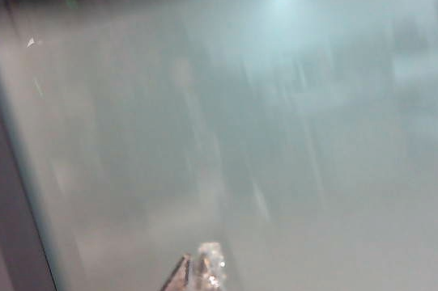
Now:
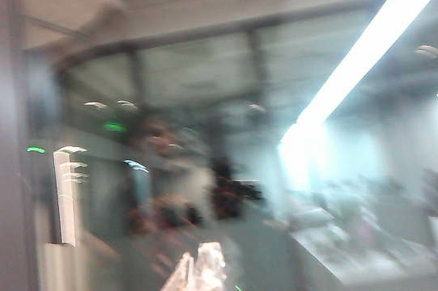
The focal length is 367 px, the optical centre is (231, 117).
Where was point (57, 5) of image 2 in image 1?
out of view
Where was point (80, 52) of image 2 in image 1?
out of view
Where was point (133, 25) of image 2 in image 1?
out of view
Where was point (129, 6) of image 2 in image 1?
out of view
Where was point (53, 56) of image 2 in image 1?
out of view
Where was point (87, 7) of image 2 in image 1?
out of view
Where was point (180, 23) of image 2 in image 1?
out of view
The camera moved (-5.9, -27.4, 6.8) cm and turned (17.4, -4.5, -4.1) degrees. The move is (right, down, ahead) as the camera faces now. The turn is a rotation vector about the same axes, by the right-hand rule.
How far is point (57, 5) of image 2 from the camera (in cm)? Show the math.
Match in image 1: out of view, so can't triangulate
Depth by eye ~ 226.5 cm
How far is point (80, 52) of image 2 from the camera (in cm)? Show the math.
Match in image 1: out of view, so can't triangulate
Depth by eye ~ 292.6 cm
